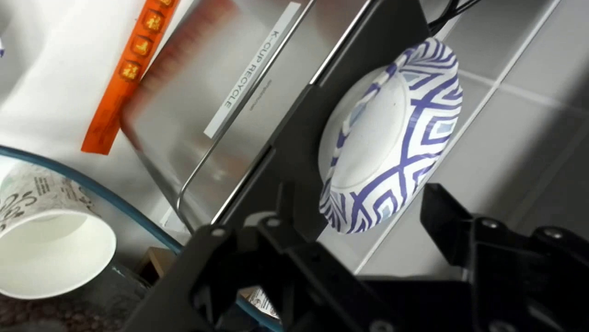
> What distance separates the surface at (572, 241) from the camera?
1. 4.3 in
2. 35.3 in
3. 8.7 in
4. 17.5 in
1. 4.3 in
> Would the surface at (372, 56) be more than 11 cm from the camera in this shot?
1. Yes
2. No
1. Yes
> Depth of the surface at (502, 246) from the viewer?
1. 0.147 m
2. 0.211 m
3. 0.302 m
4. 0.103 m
4. 0.103 m
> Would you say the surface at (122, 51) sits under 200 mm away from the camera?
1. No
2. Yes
1. No
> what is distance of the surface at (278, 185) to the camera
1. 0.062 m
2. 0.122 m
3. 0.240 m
3. 0.240 m
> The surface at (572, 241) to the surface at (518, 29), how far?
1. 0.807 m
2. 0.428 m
2. 0.428 m
